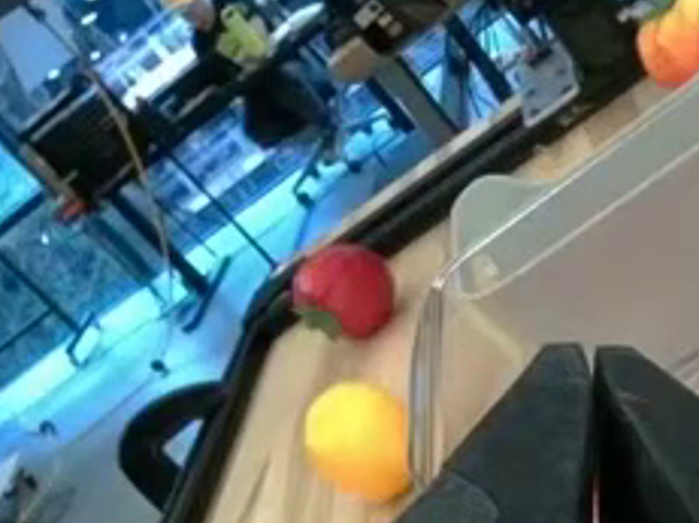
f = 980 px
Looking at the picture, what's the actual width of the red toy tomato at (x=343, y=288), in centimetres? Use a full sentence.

The real-world width of the red toy tomato at (x=343, y=288) is close to 6.5 cm.

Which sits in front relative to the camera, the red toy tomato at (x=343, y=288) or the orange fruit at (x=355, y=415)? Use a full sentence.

In this photo, of the red toy tomato at (x=343, y=288) and the orange fruit at (x=355, y=415), the one closer to the camera is the orange fruit.

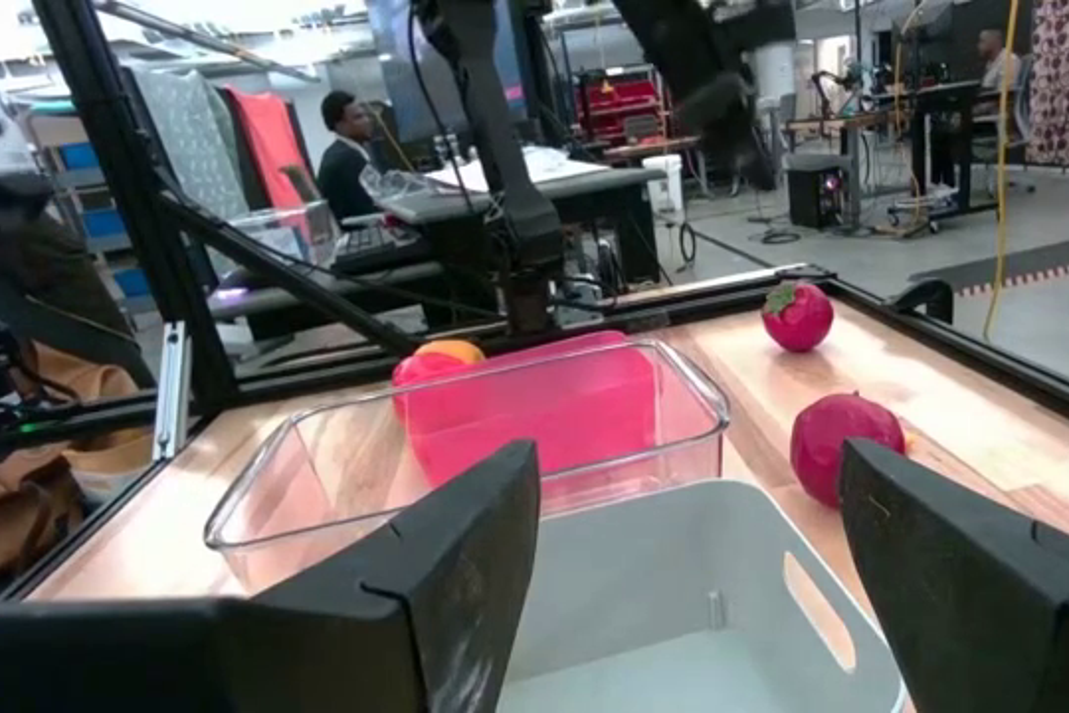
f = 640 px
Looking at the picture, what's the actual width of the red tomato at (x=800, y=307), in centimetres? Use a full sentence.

The real-world width of the red tomato at (x=800, y=307) is close to 6.5 cm.

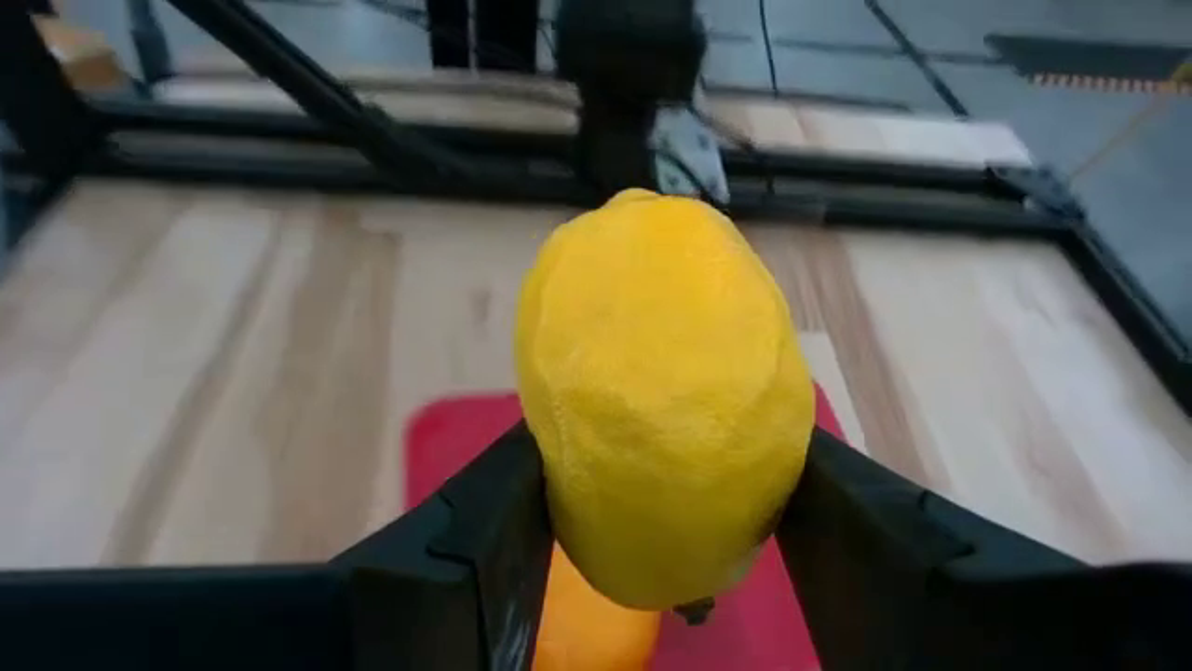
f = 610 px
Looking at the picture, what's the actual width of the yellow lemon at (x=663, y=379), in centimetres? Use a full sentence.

The real-world width of the yellow lemon at (x=663, y=379) is close to 3.9 cm.

